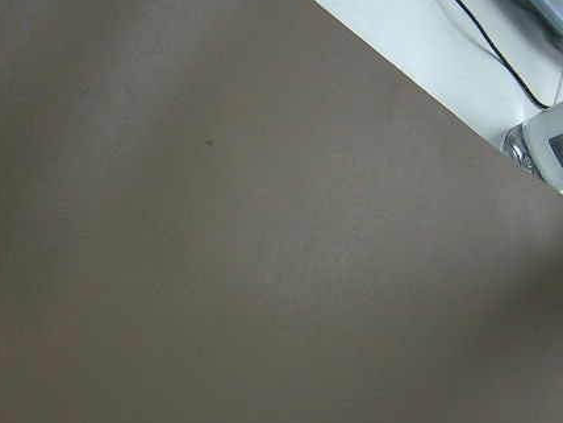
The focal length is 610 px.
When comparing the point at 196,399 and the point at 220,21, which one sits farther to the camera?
the point at 220,21

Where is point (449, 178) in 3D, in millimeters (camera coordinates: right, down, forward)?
(100, -19, 366)

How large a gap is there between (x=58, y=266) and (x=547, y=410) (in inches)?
11.05

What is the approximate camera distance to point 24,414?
0.744ft

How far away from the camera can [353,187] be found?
0.331 m

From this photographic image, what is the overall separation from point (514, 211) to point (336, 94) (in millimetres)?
139

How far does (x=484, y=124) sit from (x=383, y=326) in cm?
30.4

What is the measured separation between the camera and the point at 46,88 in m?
0.265

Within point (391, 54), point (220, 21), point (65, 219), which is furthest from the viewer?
point (391, 54)

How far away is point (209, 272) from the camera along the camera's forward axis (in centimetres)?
27.8

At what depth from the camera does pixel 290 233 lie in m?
0.304

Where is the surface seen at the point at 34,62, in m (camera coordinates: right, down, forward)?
(-0.107, -0.065, 0.265)

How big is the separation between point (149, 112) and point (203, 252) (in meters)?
0.070

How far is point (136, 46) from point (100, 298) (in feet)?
0.397

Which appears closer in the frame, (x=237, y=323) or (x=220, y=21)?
(x=237, y=323)

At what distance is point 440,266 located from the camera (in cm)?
34.5

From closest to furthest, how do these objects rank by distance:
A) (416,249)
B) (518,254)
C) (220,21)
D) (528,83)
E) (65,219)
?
(65,219) < (220,21) < (416,249) < (518,254) < (528,83)

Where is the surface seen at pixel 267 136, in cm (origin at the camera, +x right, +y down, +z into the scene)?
(-0.7, -3.8, 31.4)

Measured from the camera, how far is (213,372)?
10.49 inches

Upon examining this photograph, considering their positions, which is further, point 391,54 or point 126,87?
point 391,54

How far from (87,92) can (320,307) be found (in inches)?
5.84

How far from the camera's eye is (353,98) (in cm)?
34.8

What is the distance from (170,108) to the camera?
29.1 centimetres
